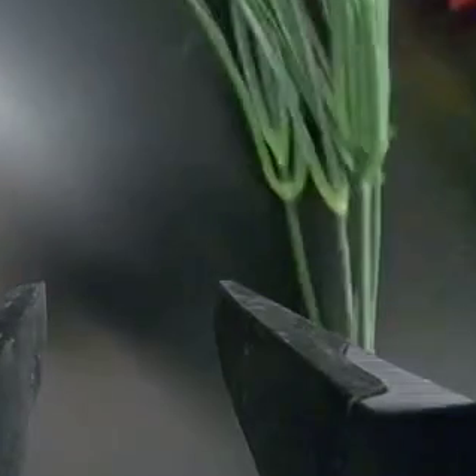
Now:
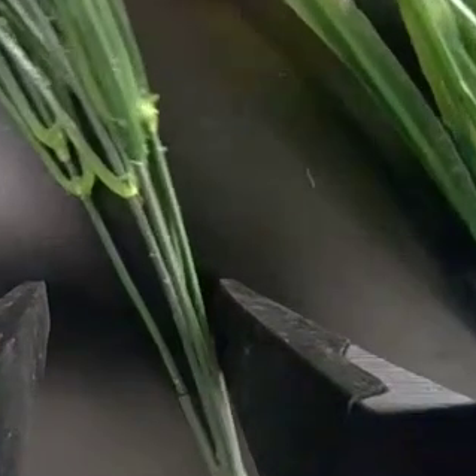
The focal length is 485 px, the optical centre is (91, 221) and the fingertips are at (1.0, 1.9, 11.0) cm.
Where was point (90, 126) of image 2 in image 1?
[320, 138]
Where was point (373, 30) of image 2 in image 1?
out of view
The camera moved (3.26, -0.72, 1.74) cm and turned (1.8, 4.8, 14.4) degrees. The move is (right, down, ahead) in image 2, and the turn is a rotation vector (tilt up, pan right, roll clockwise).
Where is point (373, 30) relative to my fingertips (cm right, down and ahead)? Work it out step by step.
In image 1: out of view, so can't triangulate
Estimated depth ≈ 9.2 cm
Right of the camera = (x − centre x) × depth ÷ focal length = (373 − 91) × 9.2 ÷ 485 = 5.3 cm
Down from the camera = (y − centre y) × depth ÷ focal length = (30 − 221) × 9.2 ÷ 485 = -3.6 cm
Offset = (right, down, depth) − fingertips = (5.3, -3.6, 9.2) − (1.0, 1.9, 11.0) = (4.3, -5.5, -1.8) cm
Between the fingers? no
